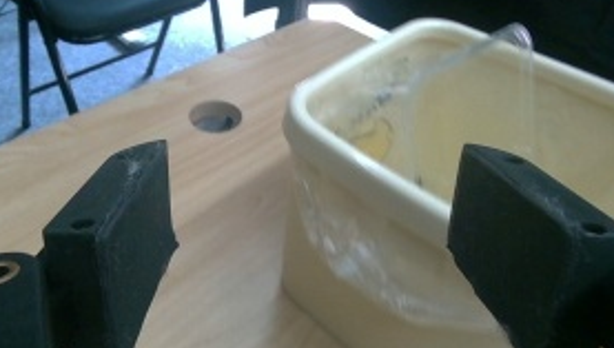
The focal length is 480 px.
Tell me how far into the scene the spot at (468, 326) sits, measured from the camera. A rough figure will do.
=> Approximately 20 cm.
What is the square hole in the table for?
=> The hole is round, and its purpose isn't shown.
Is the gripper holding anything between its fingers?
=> No, it's empty.
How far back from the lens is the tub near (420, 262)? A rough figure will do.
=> About 21 cm.
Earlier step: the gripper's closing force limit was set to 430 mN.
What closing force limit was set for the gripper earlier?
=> The closing force limit was set to 430 mN.
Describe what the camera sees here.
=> Two dark gripper fingers reach into view over a light wood table. A cream plastic container stands on the table to the right, with clear plastic draped over its rim. Behind the table, a folding chair stands on a bluish floor.
